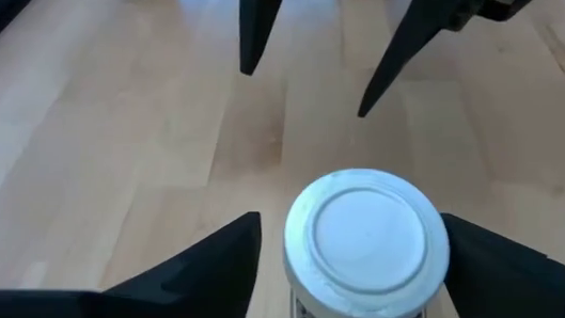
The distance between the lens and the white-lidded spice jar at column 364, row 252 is 0.090 m.
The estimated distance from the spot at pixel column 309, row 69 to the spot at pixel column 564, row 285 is 0.264 m.
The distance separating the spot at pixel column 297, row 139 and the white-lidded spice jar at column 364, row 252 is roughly 0.169 m.
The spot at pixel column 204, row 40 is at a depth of 0.335 m.
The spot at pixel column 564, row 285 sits 0.058 m from the camera.
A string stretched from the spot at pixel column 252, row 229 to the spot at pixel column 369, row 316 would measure 0.037 m.
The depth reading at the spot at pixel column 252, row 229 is 0.094 m.
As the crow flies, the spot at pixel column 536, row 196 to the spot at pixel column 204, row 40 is 0.301 m.
